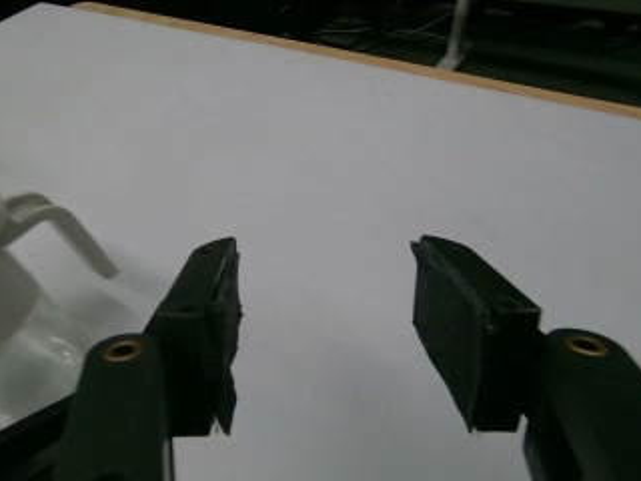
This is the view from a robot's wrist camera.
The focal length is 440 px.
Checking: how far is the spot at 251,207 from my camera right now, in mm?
About 320 millimetres.

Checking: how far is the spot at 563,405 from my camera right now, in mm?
About 61 millimetres.

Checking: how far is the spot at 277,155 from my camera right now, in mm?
About 357 millimetres.

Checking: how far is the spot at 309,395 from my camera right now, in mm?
About 231 millimetres.

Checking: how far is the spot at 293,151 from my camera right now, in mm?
About 361 millimetres.

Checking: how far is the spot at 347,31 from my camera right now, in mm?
About 1884 millimetres.

